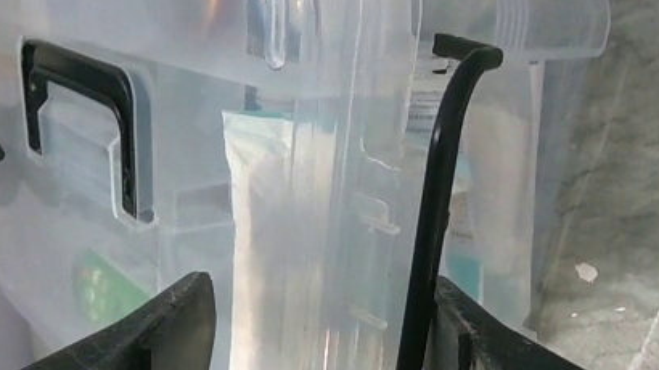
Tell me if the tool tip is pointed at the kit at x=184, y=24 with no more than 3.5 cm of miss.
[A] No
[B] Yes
[A]
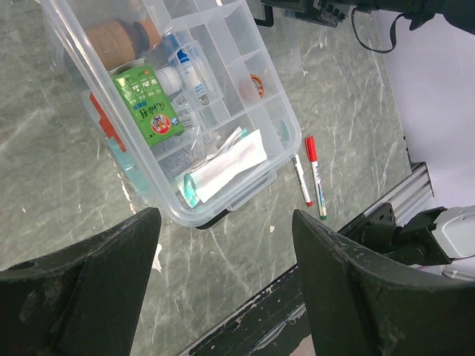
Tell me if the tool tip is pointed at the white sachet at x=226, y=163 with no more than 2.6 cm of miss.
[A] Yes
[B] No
[B]
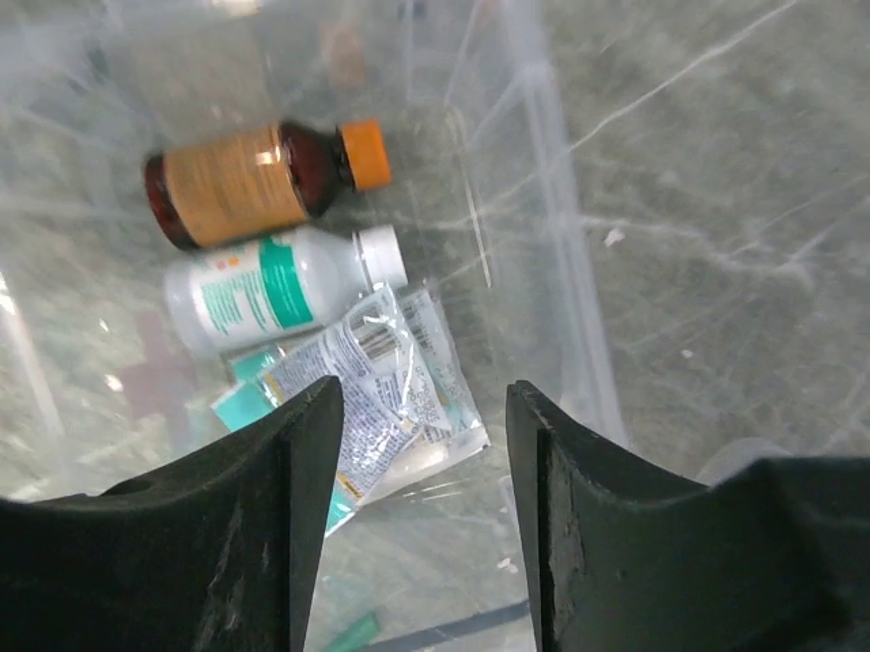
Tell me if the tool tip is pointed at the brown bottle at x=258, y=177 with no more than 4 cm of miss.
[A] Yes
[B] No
[B]
